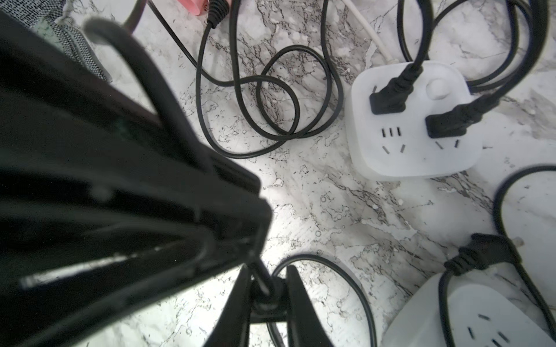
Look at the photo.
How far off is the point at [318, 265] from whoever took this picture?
181 mm
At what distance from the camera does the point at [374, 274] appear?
175 mm
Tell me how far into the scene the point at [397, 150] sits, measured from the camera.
165 mm
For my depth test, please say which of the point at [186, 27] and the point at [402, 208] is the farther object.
the point at [186, 27]
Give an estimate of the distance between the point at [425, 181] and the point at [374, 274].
96 mm
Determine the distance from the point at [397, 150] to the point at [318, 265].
119 mm
